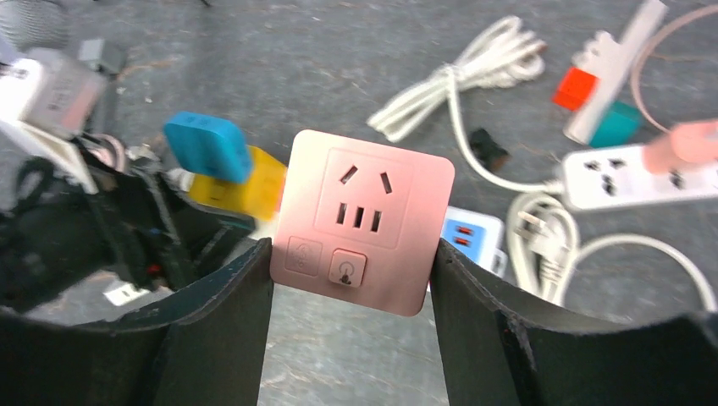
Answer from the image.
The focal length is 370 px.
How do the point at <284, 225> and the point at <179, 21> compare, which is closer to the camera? The point at <284, 225>.
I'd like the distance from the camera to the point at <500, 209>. Maybe 347 millimeters.
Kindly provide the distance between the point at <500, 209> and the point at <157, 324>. Best guess: 331 millimeters.
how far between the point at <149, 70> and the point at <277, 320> My estimate is 355 millimeters.
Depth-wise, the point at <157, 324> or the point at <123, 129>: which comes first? The point at <157, 324>.
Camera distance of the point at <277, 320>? Depth: 379 millimeters.
